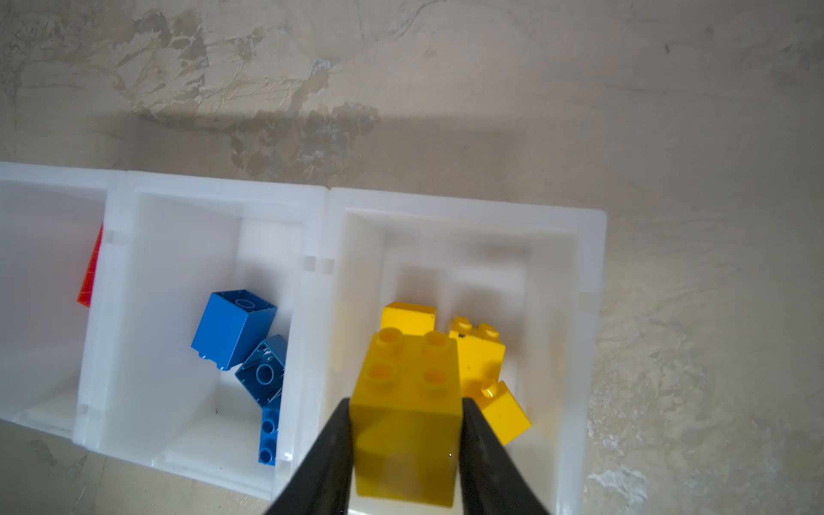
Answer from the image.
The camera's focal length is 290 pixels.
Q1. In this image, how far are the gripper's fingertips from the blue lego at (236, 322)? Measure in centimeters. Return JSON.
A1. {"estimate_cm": 15.0}

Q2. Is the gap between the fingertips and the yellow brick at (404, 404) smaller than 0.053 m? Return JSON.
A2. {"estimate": true}

